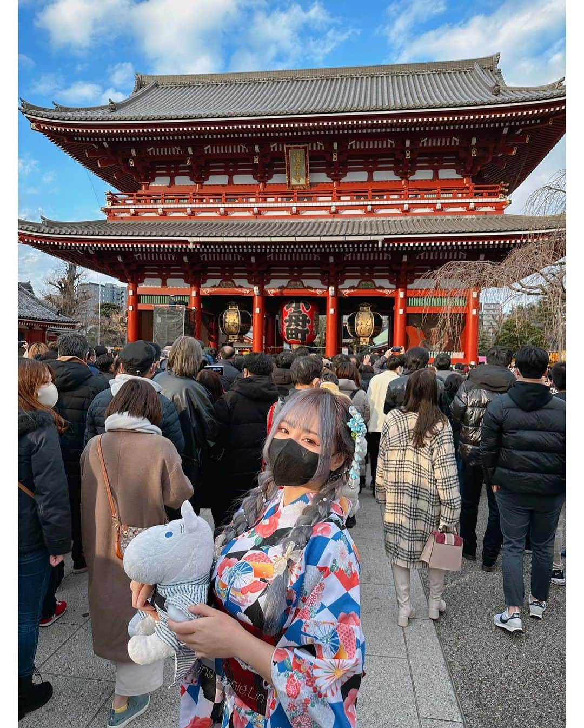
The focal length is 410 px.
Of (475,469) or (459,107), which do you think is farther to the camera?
(459,107)

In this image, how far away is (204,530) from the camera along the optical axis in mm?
1371

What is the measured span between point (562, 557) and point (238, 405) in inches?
155

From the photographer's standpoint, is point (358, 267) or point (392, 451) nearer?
point (392, 451)

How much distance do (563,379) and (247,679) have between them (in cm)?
424

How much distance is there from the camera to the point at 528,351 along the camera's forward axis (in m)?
3.13

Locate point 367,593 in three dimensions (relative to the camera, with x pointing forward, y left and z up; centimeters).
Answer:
(373, -69, -210)

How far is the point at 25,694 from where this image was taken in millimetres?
2400

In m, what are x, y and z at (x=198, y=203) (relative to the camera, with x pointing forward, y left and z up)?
(12.87, 2.94, 5.06)

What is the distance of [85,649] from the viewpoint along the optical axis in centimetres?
291

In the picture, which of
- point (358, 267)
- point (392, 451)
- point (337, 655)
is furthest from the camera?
point (358, 267)

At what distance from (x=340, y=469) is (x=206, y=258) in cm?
1209

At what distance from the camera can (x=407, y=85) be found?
15.3m

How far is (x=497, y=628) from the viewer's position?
3266mm

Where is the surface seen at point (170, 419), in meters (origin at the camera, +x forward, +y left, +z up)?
(3.00, 0.90, -0.41)

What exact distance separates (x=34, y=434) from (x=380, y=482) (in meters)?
2.51

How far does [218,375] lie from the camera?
14.5 ft

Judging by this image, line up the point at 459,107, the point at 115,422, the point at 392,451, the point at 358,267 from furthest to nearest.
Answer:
the point at 358,267, the point at 459,107, the point at 392,451, the point at 115,422

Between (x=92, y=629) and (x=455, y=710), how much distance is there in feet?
7.23

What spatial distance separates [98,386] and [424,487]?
301 cm

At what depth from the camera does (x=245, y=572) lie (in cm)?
129

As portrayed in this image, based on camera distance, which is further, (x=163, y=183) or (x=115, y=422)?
(x=163, y=183)

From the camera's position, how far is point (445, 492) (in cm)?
305
